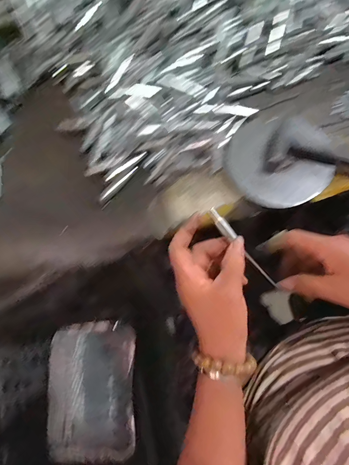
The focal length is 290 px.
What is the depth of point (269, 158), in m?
0.350
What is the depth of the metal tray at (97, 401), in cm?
59.3
